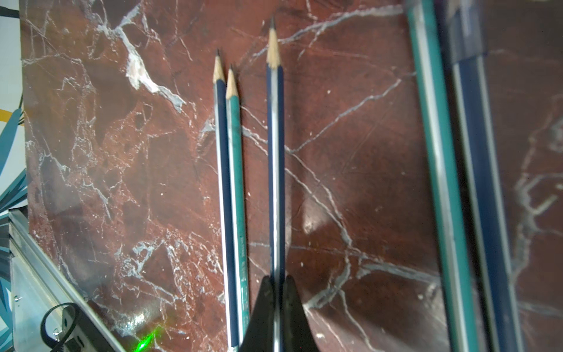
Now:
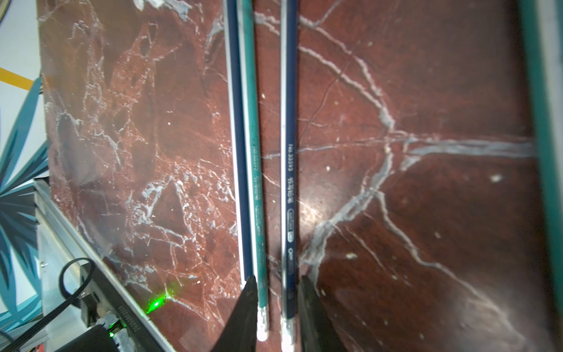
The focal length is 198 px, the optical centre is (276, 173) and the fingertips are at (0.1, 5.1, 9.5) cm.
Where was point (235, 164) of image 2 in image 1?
[223, 243]
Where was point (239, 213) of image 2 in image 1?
[227, 285]
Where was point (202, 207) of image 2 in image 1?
[192, 273]
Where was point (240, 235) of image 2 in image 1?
[227, 304]
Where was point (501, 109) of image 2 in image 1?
[423, 250]
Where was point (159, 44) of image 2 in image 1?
[153, 123]
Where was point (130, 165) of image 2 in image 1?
[121, 221]
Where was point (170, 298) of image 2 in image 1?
[159, 348]
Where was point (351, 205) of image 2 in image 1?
[320, 296]
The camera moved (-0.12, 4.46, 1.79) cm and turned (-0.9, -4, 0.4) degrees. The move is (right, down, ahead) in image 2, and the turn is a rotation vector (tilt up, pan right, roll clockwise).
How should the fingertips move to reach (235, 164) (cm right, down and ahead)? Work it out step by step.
Match in image 1: (223, 243)
Lens distortion: small, but non-square pixels can throw off triangulation
Depth by eye ≈ 10.2 cm
Right of the camera = (x - centre x) × depth / focal length = (235 - 276) × 10.2 / 198 = -2.1 cm
Down from the camera = (y - centre y) × depth / focal length = (164 - 173) × 10.2 / 198 = -0.5 cm
Offset = (right, down, depth) - fingertips = (-2.1, -0.5, 10.2) - (0.1, 5.1, 9.5) = (-2.2, -5.6, 0.7) cm
If I closed now, would that point be between the fingertips? no
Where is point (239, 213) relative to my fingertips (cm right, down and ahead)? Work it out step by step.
Match in image 1: (227, 285)
Lens distortion: small
Corrected for the turn = (227, 285) rotated by (0.9, 4, -0.4) degrees = (243, 280)
Parallax in y = 280 - 213 = 67 px
Pixels from centre = 280 - 173 = 107 px
Depth = (focal length × move down - pixels from centre × move ahead) / parallax = (198 × 4.46 - 107 × 1.79) / 67 = (883.08 - 191.53) / 67 = 691.55 / 67 = 10.3 cm
Right of the camera ≈ -1.9 cm
Down from the camera ≈ 1.9 cm
Offset = (right, down, depth) - fingertips = (-1.9, 1.9, 10.3) - (0.1, 5.1, 9.5) = (-2.0, -3.2, 0.8) cm
If I closed now, would that point be between the fingertips? no
